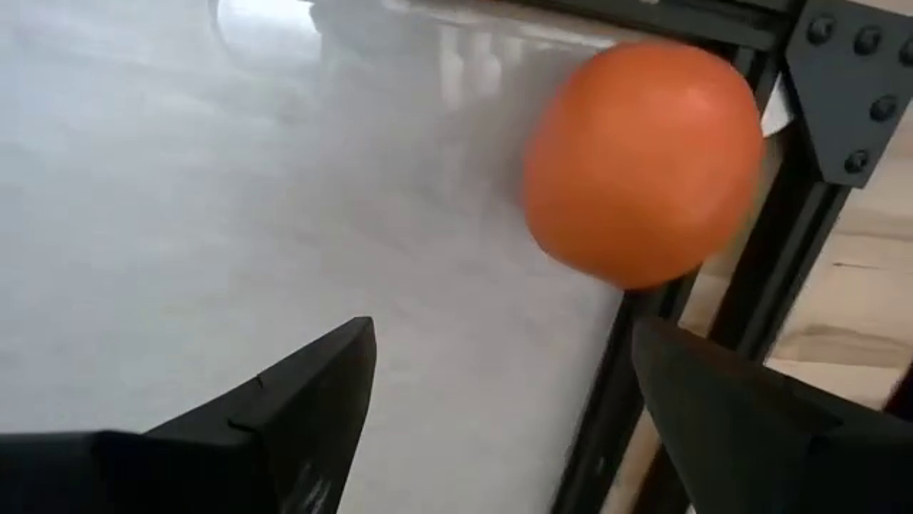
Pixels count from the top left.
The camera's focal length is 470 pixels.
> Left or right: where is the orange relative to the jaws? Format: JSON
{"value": "right"}
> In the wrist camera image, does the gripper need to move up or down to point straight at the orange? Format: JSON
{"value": "up"}
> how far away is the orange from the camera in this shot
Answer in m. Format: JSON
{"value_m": 0.127}
